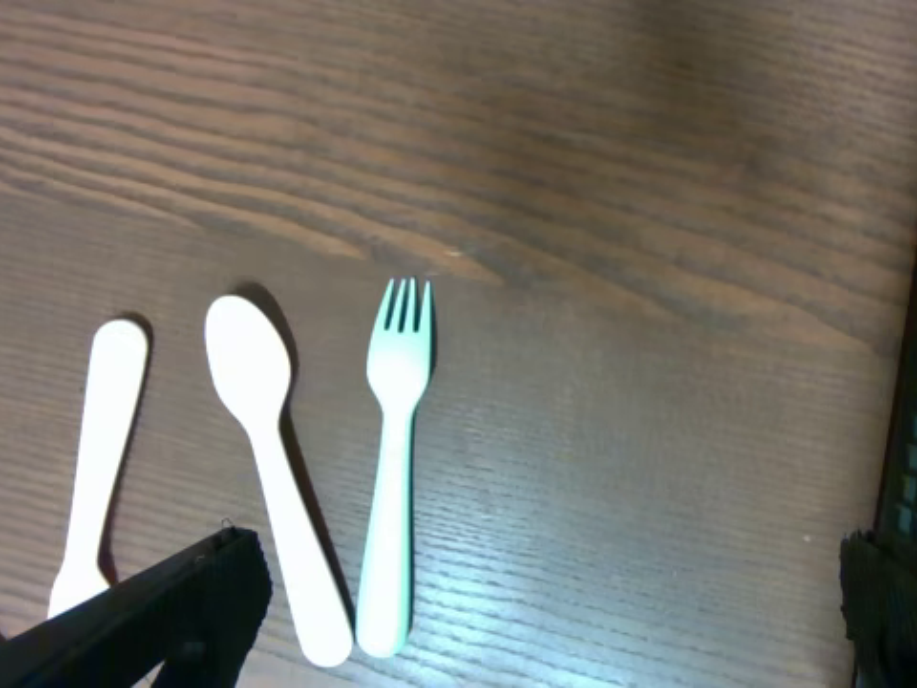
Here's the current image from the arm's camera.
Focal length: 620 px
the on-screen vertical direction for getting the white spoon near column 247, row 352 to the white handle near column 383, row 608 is down
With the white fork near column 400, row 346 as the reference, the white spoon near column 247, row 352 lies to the left in the picture.
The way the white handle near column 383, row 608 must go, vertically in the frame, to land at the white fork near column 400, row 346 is up.
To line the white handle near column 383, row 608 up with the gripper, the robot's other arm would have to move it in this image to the right.
